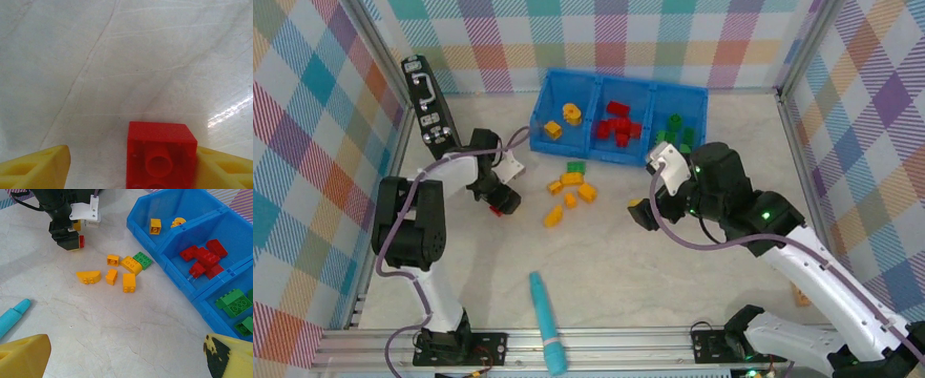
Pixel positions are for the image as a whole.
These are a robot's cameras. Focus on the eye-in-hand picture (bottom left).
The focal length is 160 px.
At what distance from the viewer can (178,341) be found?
0.360 meters

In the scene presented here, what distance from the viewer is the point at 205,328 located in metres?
0.377

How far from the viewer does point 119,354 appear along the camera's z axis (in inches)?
13.42

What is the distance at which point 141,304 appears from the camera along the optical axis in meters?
0.400

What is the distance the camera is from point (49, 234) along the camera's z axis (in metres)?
0.502

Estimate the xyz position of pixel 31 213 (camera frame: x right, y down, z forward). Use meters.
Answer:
(-0.332, -0.250, 0.545)

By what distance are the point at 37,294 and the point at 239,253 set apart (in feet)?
1.862

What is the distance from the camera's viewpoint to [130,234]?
516mm

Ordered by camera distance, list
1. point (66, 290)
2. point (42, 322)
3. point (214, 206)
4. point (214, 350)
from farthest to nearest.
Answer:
point (214, 206) → point (66, 290) → point (42, 322) → point (214, 350)

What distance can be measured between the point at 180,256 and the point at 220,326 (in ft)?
0.755

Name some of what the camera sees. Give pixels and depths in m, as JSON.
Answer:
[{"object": "blue bin", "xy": [174, 275], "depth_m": 0.393}]

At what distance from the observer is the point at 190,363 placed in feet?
1.112

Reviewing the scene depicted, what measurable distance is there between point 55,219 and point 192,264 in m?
0.397

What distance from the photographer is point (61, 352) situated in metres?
0.337

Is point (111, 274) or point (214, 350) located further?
point (111, 274)

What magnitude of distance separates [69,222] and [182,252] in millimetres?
322

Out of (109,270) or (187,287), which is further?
(109,270)

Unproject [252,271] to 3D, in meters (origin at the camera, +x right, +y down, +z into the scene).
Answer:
(0.361, -0.035, 0.433)
